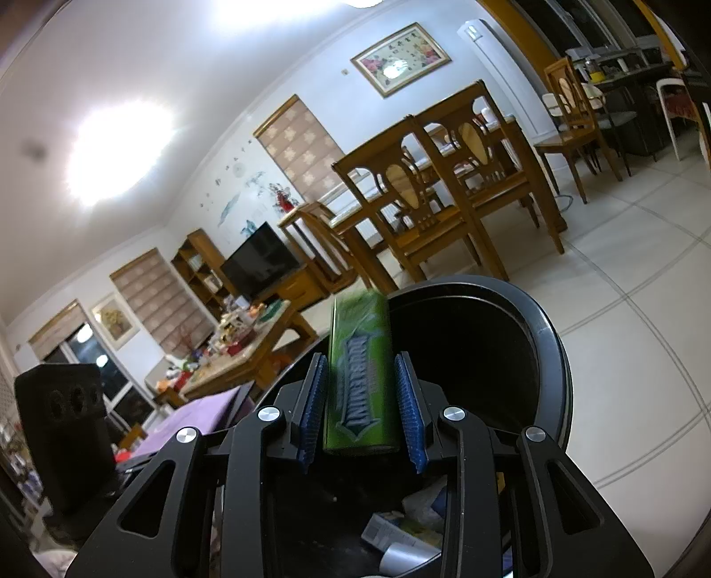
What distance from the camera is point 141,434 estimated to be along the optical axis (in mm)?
2047

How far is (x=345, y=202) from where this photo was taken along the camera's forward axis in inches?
131.50

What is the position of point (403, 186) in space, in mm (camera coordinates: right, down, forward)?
(212, -503, 1158)

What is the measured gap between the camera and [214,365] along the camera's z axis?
2116mm

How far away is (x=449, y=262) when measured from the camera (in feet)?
6.648

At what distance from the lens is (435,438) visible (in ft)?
0.244

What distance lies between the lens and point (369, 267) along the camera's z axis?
188.2cm

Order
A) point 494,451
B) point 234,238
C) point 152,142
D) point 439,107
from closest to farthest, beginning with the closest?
point 494,451 < point 439,107 < point 152,142 < point 234,238

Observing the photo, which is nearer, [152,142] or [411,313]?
[411,313]

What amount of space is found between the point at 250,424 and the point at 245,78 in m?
3.512

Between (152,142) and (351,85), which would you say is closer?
(152,142)

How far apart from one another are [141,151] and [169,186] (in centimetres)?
126.6

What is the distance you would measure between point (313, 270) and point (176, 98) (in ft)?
8.624

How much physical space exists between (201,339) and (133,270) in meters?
1.630

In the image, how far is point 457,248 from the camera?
2.133m

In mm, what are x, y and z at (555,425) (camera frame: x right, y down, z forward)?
(85, 54, 85)

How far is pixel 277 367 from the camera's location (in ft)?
6.672
